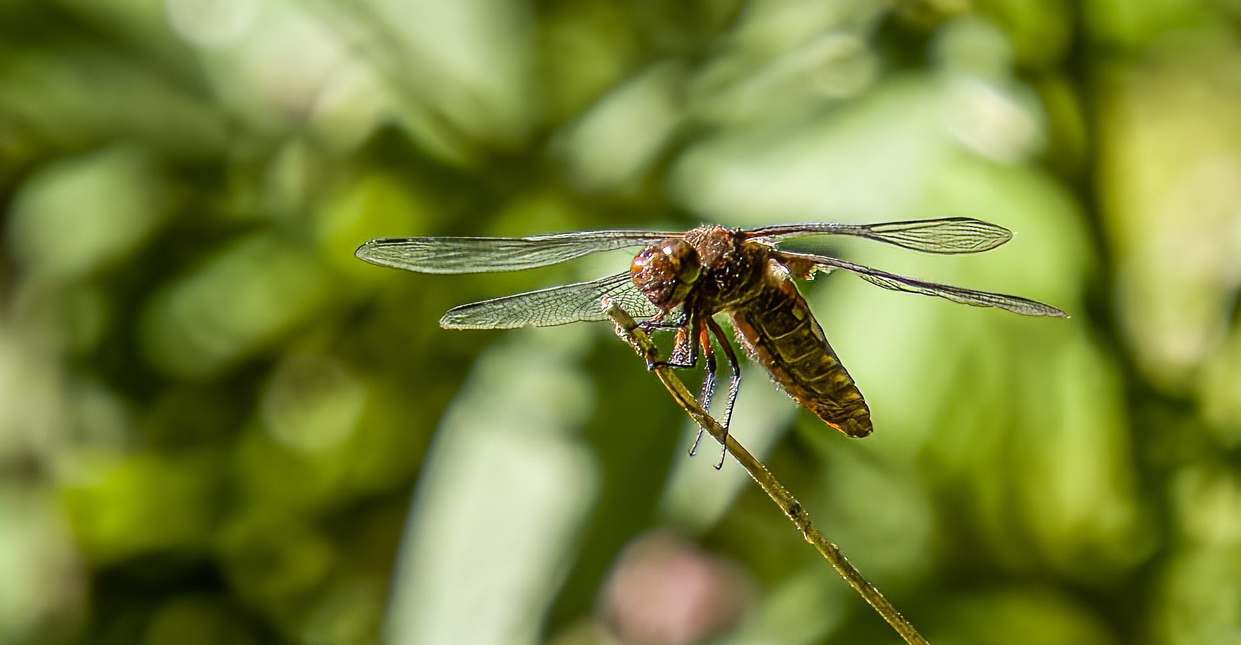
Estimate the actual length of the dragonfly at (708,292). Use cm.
About 6.9 cm
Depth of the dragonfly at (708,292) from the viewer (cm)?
About 12.3 cm
